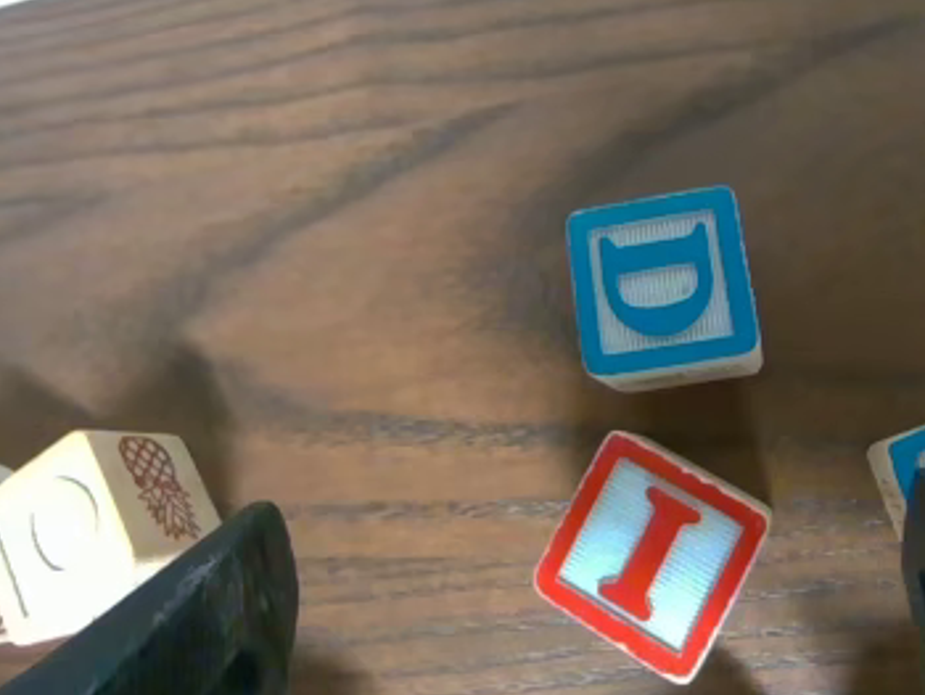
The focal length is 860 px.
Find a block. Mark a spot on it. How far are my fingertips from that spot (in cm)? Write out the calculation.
Where the fingertips would meet: at (571, 567), depth ~ 9.5 cm
Block: at (654, 545), depth ~ 13.8 cm
Forward = object depth - fingertip depth = 13.8 - 9.5 = 4.3 cm
Right of the fingertips ~ 1.3 cm
Down from the fingertips ~ 1.2 cm
Distance = sqrt(forward**2 + right**2 + down**2) = sqrt(4.3**2 + 1.3**2 + 1.2**2) = 4.6 cm
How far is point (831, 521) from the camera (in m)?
0.16
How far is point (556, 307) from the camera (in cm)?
18.3
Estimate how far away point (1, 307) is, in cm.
21.6
